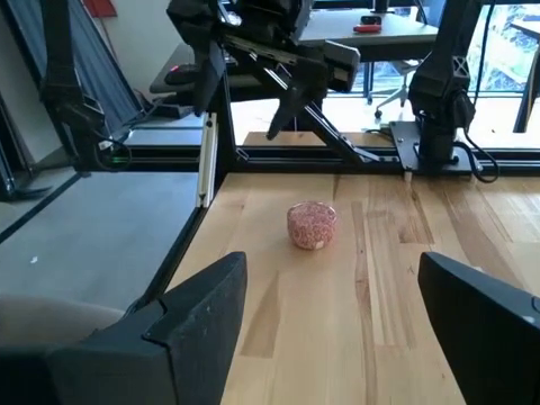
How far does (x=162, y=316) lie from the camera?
0.225 feet

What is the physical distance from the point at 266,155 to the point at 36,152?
271.4 centimetres

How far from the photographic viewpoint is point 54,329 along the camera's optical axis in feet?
2.214

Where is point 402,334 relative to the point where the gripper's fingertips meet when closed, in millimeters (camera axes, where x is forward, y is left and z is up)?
(234, -107, -110)

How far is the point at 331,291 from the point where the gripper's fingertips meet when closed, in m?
0.305

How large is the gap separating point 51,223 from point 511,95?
142.86 inches

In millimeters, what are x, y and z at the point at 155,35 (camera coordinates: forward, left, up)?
(3274, 986, 1458)

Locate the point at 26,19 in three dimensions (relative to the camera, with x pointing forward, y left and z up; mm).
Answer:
(2304, 1442, 1089)

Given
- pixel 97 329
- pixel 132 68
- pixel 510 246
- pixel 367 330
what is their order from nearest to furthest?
pixel 367 330 < pixel 510 246 < pixel 97 329 < pixel 132 68

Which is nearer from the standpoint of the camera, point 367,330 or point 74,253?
point 367,330

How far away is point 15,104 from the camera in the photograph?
8.358ft

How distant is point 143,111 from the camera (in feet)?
11.290

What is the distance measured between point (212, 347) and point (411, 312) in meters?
0.336

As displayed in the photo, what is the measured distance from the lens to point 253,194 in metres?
0.587

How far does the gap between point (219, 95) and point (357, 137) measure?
0.299m

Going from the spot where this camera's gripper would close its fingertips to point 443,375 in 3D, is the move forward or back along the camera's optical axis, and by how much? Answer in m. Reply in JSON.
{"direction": "forward", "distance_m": 0.196}

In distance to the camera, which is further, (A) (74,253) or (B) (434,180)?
(A) (74,253)

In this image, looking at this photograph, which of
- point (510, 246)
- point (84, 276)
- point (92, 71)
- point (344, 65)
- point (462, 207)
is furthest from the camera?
point (92, 71)

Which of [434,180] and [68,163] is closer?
[434,180]

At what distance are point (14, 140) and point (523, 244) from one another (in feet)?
9.656

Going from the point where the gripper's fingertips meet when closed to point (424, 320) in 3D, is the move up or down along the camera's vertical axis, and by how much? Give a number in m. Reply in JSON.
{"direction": "down", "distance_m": 0.100}

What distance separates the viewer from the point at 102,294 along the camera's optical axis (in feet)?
5.361

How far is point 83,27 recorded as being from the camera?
8.985 ft

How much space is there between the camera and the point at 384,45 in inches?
35.73

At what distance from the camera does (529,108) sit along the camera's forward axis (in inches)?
88.91

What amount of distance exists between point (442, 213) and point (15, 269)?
2.009m

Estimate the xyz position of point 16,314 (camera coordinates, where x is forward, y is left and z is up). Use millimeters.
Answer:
(695, 453, -201)
